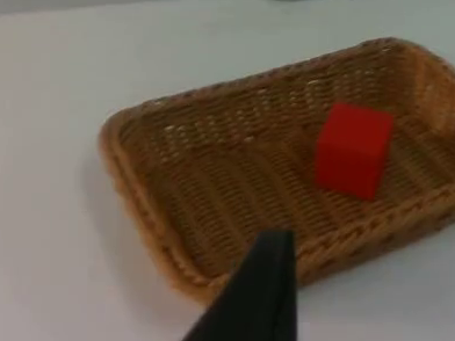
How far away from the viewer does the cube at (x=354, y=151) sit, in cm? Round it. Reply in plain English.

The estimated depth of the cube at (x=354, y=151) from the camera is 52 cm.

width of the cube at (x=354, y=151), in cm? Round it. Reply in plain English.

A grasp on the cube at (x=354, y=151) requires a jaw opening of about 5 cm.

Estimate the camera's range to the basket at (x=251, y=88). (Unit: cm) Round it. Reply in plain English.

The range from the camera to the basket at (x=251, y=88) is 58 cm.

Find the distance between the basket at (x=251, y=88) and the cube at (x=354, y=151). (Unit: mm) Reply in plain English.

The basket at (x=251, y=88) and the cube at (x=354, y=151) are 113 mm apart.

